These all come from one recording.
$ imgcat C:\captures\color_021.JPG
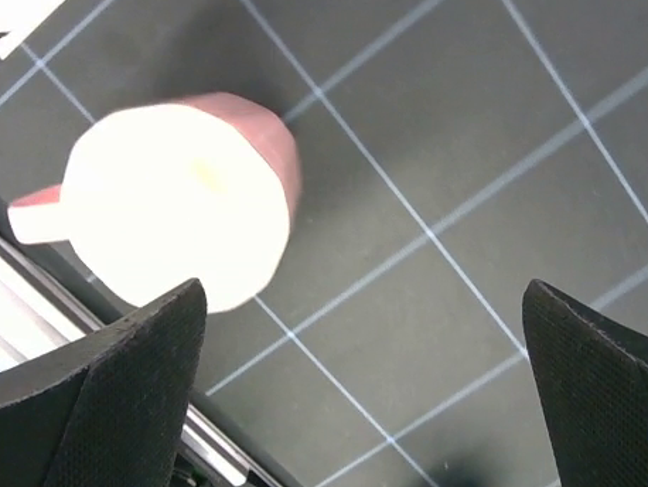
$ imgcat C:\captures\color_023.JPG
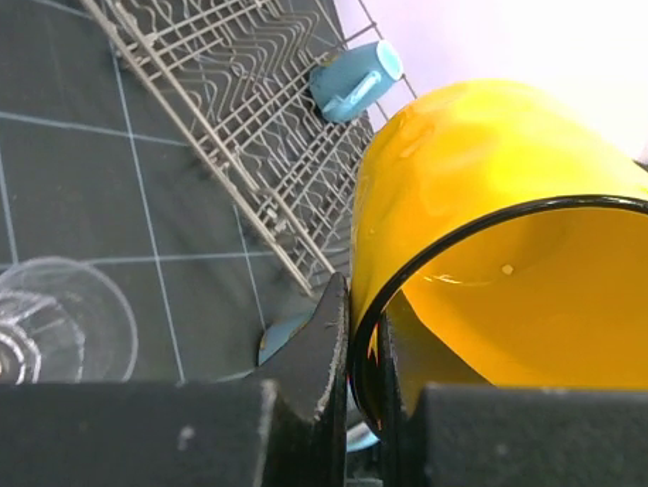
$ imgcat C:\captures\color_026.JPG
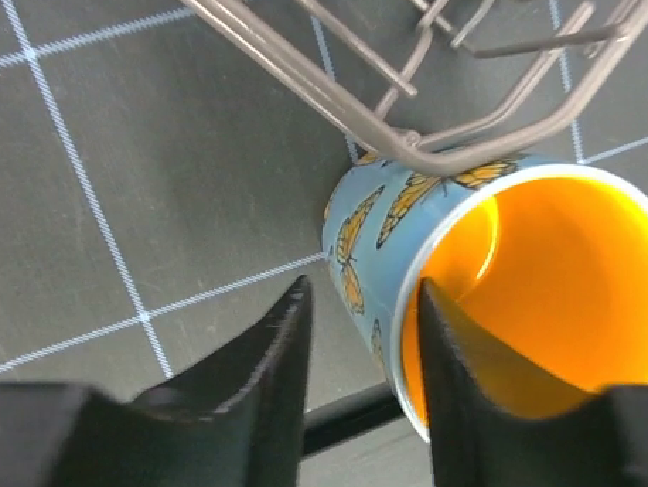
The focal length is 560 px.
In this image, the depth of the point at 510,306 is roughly 213 mm.
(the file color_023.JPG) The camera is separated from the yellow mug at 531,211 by 100 mm.
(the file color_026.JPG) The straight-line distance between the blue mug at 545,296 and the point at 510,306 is 20 mm.
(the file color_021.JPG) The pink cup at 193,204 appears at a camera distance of 206 mm.
